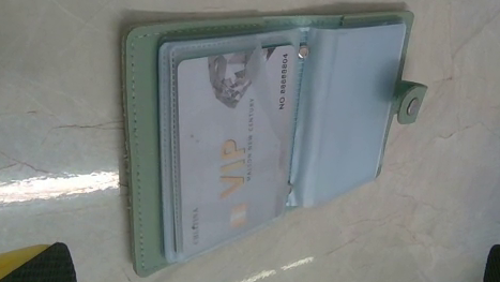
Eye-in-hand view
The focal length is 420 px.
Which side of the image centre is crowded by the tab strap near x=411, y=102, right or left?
right

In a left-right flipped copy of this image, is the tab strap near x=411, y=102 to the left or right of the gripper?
left

